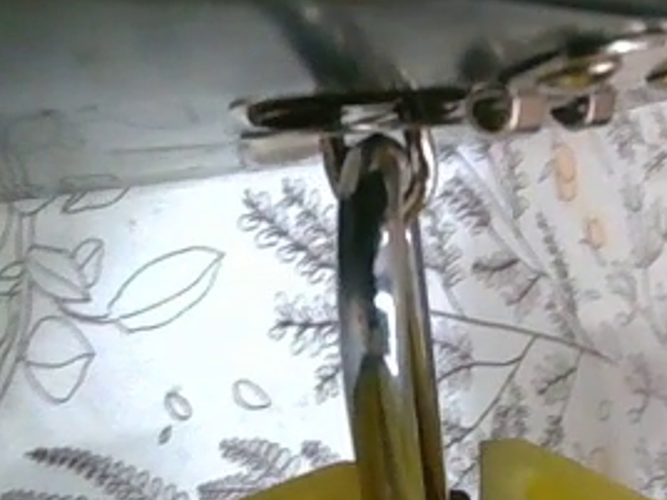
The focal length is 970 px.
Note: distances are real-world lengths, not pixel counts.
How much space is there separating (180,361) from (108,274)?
0.052 feet

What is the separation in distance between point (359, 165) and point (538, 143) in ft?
0.495

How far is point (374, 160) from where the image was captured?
7.3cm

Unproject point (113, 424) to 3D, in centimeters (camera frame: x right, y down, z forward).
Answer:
(-2.7, 2.1, 12.4)

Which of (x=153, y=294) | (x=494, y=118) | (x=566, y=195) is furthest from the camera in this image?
(x=566, y=195)

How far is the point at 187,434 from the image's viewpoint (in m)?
0.132

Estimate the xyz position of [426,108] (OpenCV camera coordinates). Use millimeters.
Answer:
(7, -11, 75)

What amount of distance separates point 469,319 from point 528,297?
0.080 ft

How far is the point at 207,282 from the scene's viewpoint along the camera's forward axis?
0.138 m

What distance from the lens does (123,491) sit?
0.124 metres

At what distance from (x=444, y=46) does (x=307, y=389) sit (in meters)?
0.096

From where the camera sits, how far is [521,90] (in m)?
0.074

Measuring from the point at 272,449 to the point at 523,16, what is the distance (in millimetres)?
98

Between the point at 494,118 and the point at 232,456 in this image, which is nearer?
the point at 494,118

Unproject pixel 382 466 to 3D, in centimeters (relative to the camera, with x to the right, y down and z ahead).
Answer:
(0.4, 1.6, 7.3)

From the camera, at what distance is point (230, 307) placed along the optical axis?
140 millimetres

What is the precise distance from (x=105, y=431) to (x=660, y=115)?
0.679 ft

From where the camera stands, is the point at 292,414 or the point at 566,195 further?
the point at 566,195

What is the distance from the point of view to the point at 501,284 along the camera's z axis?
0.646 ft

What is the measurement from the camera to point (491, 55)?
0.065 meters

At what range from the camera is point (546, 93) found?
2.94 inches

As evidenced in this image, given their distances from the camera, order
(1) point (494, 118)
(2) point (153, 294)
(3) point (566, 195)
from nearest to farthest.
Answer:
(1) point (494, 118) < (2) point (153, 294) < (3) point (566, 195)
